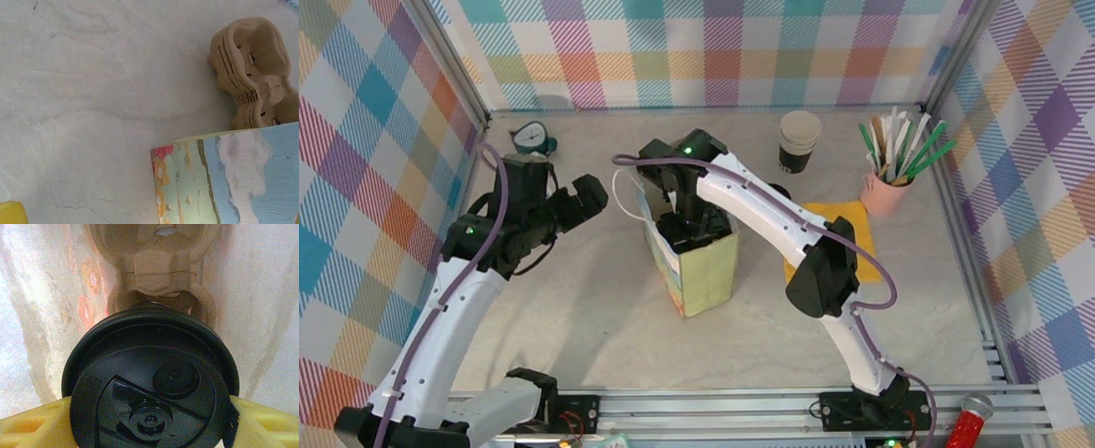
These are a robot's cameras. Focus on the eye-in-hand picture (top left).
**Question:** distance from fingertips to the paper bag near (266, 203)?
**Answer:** around 0.125m

